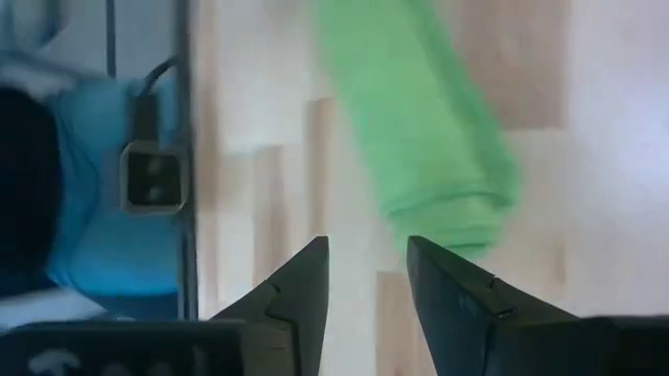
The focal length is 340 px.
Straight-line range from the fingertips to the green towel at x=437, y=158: 86 millimeters.
